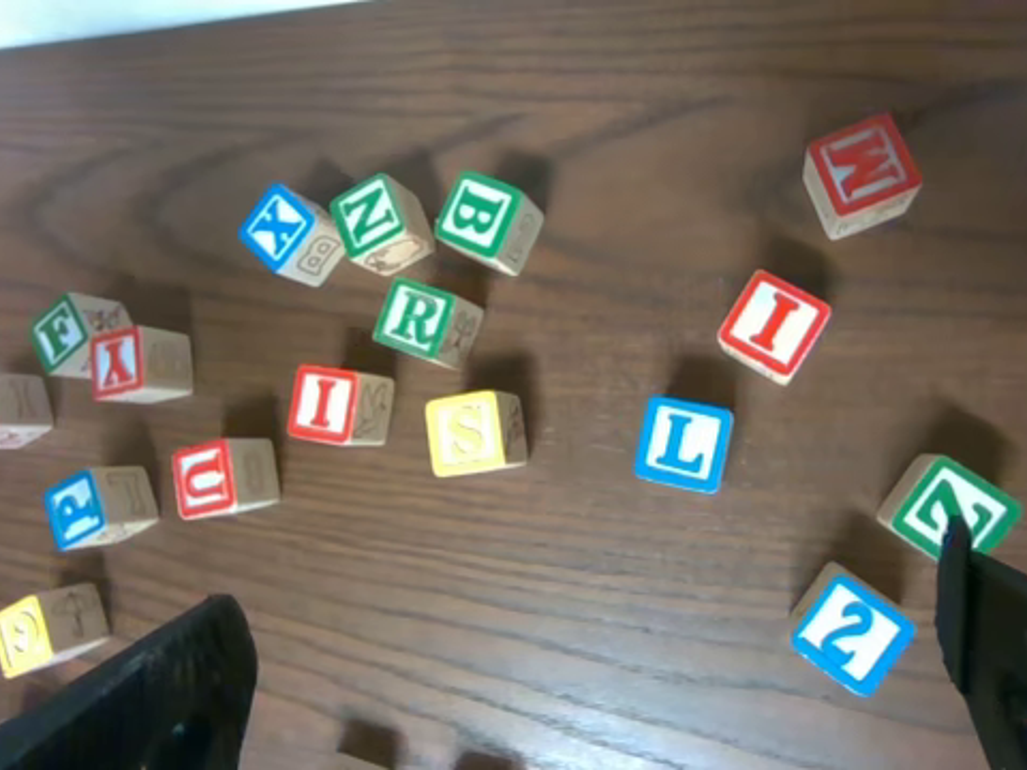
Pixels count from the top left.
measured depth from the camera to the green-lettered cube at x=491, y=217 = 27.5 cm
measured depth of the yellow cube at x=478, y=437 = 26.8 cm
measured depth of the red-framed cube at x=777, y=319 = 24.3 cm
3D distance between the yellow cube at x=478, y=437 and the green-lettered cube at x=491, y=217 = 8.7 cm
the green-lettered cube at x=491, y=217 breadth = 3.9 cm
